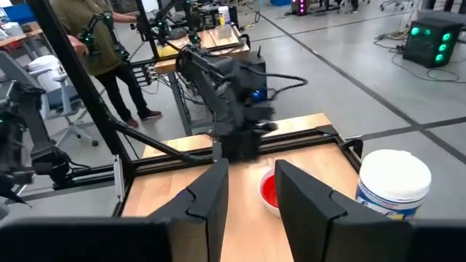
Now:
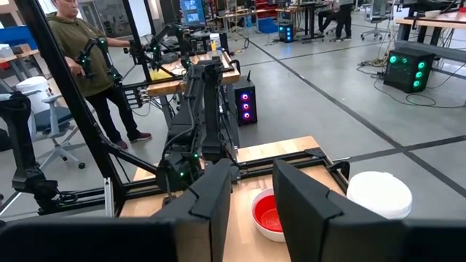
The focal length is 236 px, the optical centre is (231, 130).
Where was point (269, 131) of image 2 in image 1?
[279, 108]
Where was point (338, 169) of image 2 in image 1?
[351, 148]
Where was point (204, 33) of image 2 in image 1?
[213, 7]
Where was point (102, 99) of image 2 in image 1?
[111, 77]
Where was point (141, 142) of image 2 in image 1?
[152, 120]
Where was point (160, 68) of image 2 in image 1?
[167, 44]
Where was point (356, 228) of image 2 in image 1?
on the gripper
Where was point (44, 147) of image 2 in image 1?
[59, 125]
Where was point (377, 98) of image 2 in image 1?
[395, 74]
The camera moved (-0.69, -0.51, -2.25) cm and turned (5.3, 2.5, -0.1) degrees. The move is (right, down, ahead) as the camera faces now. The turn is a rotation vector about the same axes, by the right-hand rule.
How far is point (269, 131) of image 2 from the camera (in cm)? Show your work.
Same point in image 1: (279, 108)
Lens distortion: small
Corrected for the turn = (279, 108) rotated by (-5.3, -2.5, 0.1) degrees = (268, 130)
Parallax in x = 268 − 269 = -1 px, too small to triangulate
Estimated depth ≈ 264.0 cm
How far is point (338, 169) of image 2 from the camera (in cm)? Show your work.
Same point in image 1: (351, 148)
Lens distortion: small
Corrected for the turn = (351, 148) rotated by (-5.3, -2.5, 0.1) degrees = (340, 170)
Parallax in x = 340 − 338 = 2 px, too small to triangulate
Estimated depth ≈ 78.1 cm
